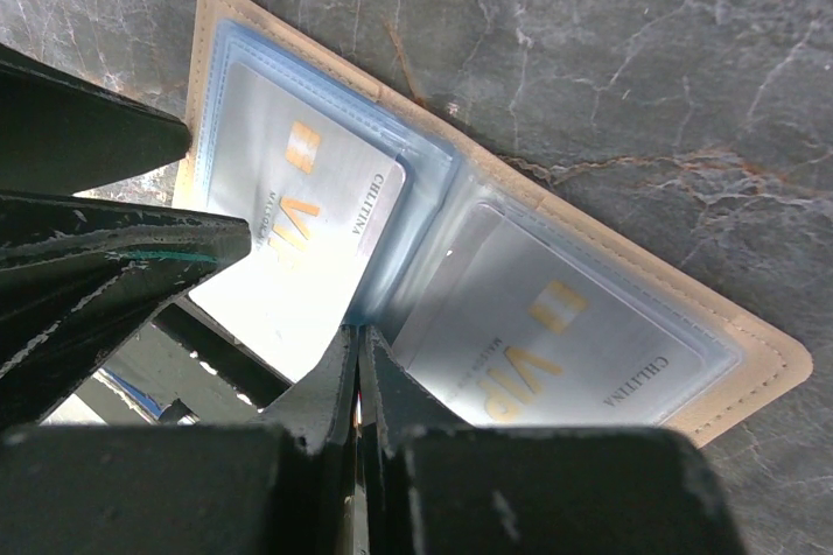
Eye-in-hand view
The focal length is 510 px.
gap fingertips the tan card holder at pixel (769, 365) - 96 mm
